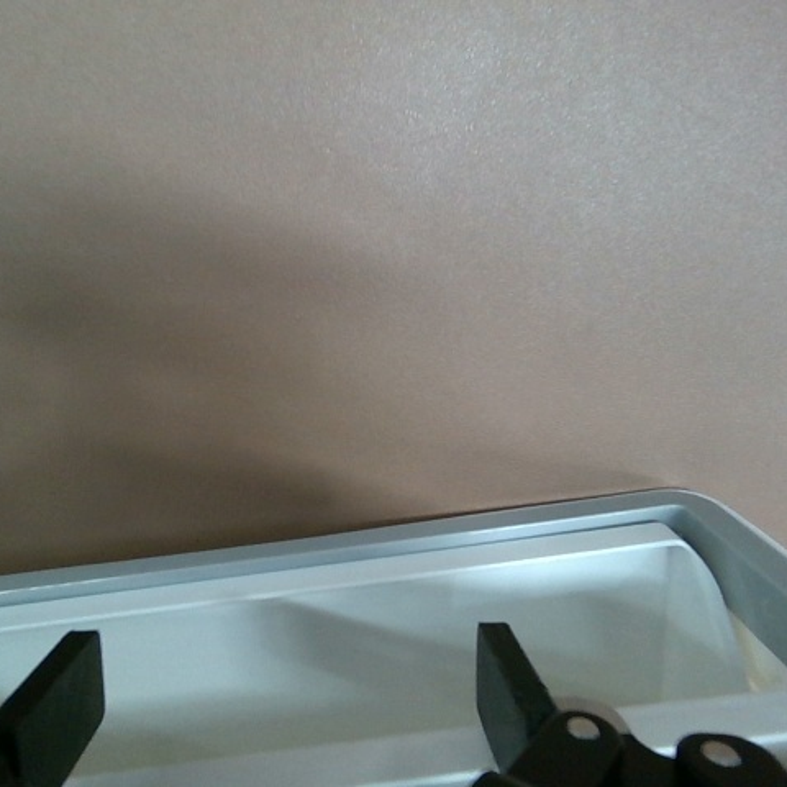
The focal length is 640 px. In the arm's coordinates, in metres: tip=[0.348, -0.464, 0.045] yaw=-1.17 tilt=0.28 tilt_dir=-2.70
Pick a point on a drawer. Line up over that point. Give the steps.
Drawer: pixel (299, 609)
Spot straight below the gripper: (294, 640)
Gap right in the image ≈ 0.000 m
Gap up in the image ≈ -0.008 m, after correcting for the viewing angle (in raw pixels, the point is above the landing spot)
Image right, in the arm's axes = (cos(yaw), sin(yaw)) = (cos(-1.17), sin(-1.17)) = (0.390, -0.921)
Image up, in the arm's axes = (-sin(yaw), cos(yaw)) = (0.921, 0.390)
Move = gap right · image right + gap up · image up = 0.000 · (0.390, -0.921) + (-0.008) · (0.921, 0.390) = (-0.007, -0.003) m
Target = tip + move = (0.348, -0.464) + (-0.007, -0.003) = (0.341, -0.467) m
Length of the move = √((-0.007)² + (-0.003)²) = 0.008 m
Already lined up (within 0.02 m)? 0.008 < 0.02, so yes
